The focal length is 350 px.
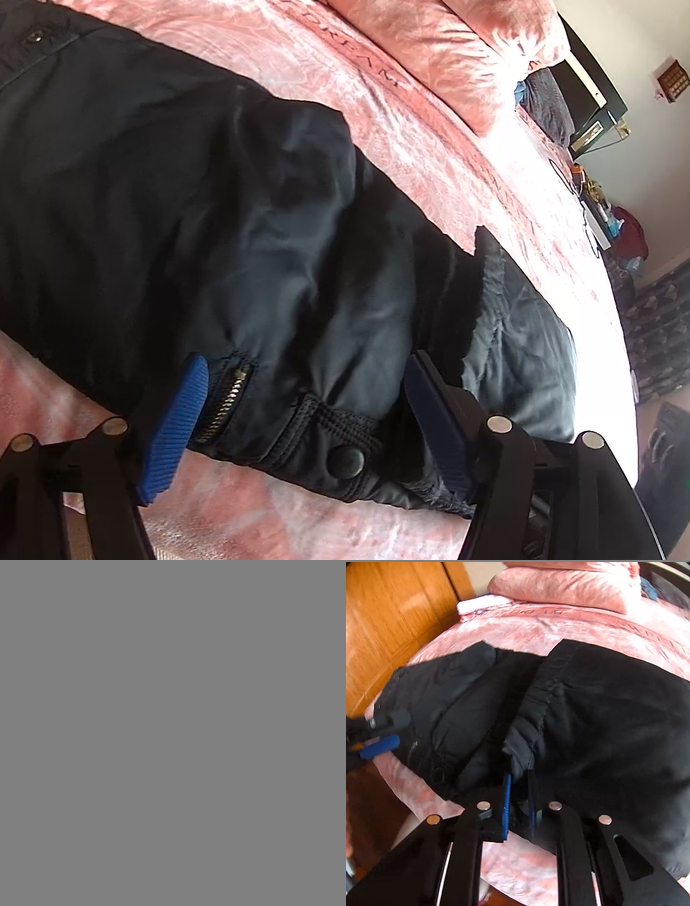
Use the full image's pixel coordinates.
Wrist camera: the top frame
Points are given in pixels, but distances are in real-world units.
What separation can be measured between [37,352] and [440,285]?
0.246 m

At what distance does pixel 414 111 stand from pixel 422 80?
168mm

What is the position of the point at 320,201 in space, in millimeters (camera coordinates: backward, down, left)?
(-208, -48, 15)

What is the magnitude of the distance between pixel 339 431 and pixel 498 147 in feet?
2.482

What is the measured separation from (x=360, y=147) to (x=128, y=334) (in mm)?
292

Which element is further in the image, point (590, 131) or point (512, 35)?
point (590, 131)

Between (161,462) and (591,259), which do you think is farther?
(591,259)

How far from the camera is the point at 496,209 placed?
49.3cm

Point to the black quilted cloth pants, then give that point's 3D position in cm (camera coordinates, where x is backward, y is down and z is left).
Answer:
(124, 196), at (-13.6, -3.9, 10.1)

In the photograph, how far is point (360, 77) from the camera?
442 mm

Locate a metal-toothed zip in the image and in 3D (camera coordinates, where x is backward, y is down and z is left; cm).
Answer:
[225,403], at (-13.6, 5.4, 5.0)

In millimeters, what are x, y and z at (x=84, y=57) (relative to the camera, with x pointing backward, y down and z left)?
(-135, -136, 155)

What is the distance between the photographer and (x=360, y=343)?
0.613ft

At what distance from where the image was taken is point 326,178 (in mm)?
219

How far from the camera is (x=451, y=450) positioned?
0.080 meters

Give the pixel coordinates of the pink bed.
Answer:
[364,65]

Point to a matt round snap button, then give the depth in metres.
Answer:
(345,462), 0.156 metres

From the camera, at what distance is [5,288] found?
9.9 cm

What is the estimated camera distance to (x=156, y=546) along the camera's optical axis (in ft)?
0.373

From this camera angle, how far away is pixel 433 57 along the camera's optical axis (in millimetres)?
544

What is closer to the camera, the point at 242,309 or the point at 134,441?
the point at 134,441
